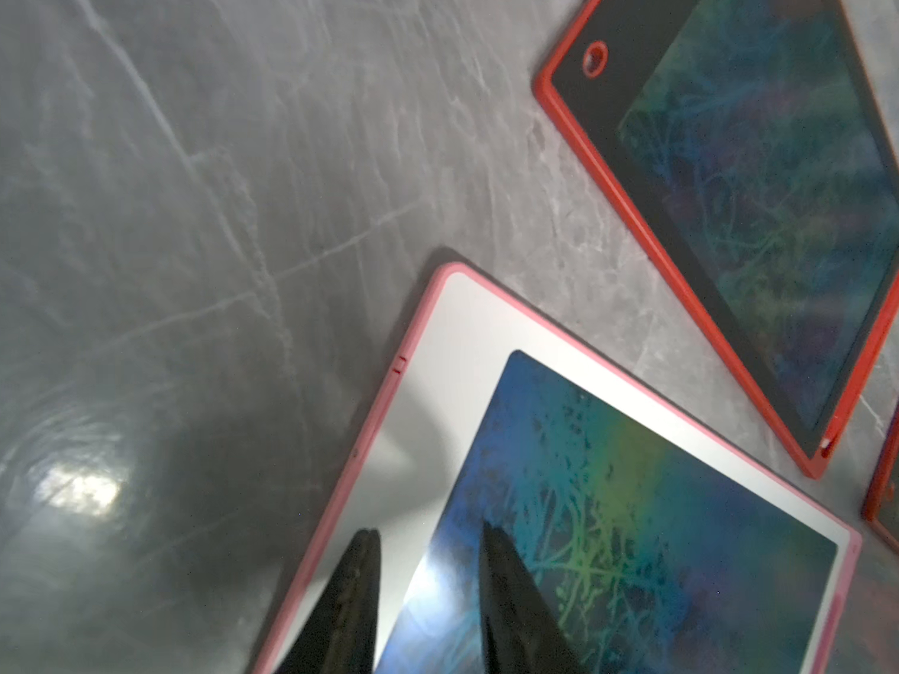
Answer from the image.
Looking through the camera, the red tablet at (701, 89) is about 139 mm away.
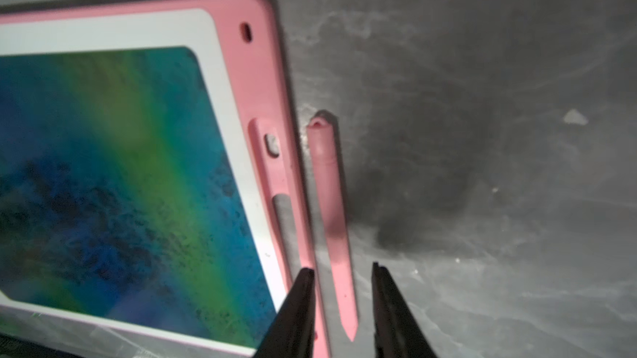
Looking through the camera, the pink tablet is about 89 mm away.
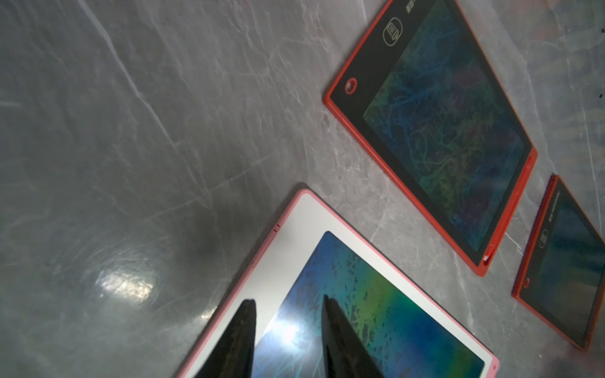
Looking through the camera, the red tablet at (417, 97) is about 163 mm away.
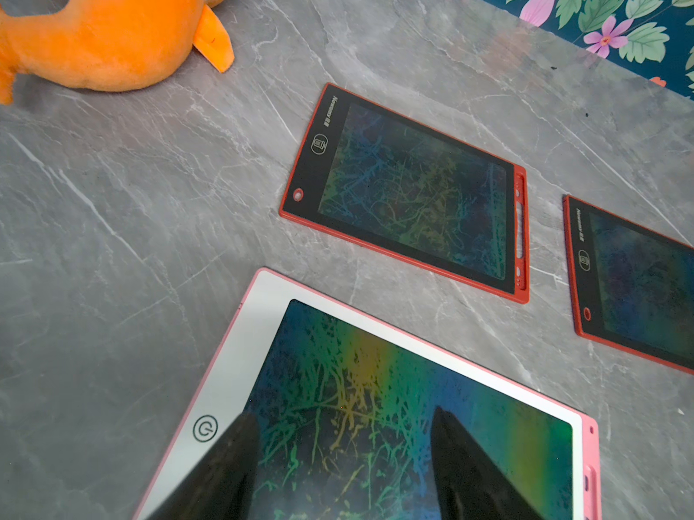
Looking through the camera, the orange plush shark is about 195 mm away.
